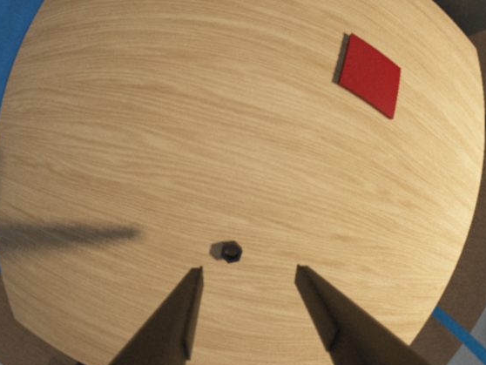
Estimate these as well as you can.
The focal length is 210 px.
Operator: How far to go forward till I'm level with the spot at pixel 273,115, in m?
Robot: ~0.084 meters.
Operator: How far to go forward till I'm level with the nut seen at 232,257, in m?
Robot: ~0.076 meters.
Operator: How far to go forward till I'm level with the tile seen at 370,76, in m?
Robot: ~0.080 meters.
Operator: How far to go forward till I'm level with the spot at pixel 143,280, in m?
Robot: ~0.079 meters.
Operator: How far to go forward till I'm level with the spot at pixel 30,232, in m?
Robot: ~0.080 meters.
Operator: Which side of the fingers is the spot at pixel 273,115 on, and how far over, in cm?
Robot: 2.6 centimeters to the right.
